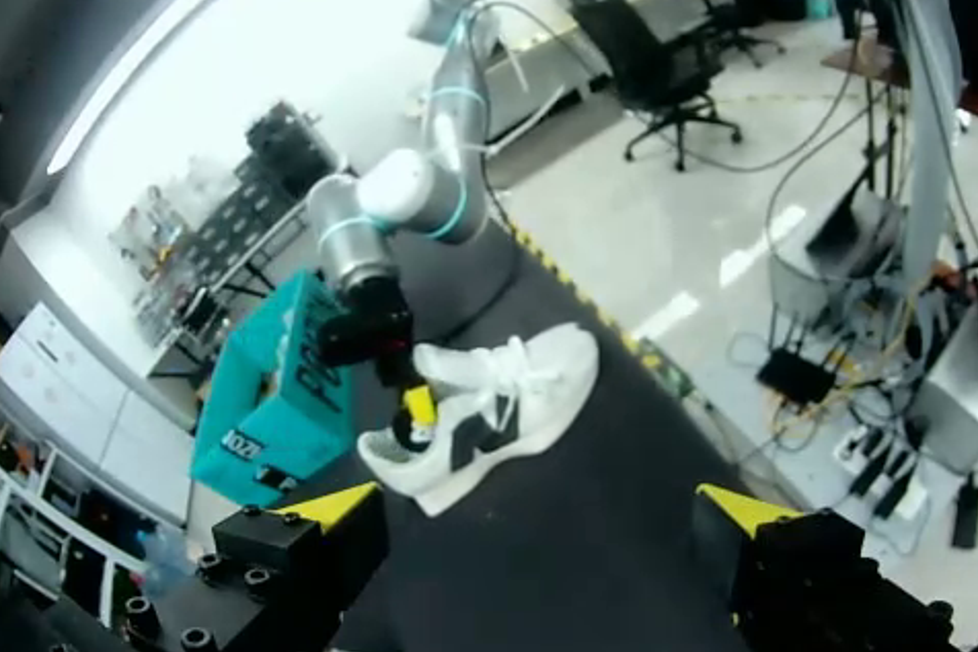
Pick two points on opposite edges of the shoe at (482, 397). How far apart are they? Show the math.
Physical span: about 28.8 cm
Edge pixels: (368, 466), (591, 333)
Apparent span = sqrt((591 - 368)^2 + (466 - 333)^2) = 260 px
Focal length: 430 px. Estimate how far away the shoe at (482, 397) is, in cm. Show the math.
Distance from the camera = focal length * physical span / apparent span = 430 * 28.8 / 260 = 47.6 cm
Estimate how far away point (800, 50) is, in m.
2.47
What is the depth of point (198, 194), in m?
2.19
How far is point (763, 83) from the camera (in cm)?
231.7
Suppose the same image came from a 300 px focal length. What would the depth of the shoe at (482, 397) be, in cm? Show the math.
Distance from the camera = focal length * physical span / apparent span = 300 * 28.8 / 260 = 33.2 cm
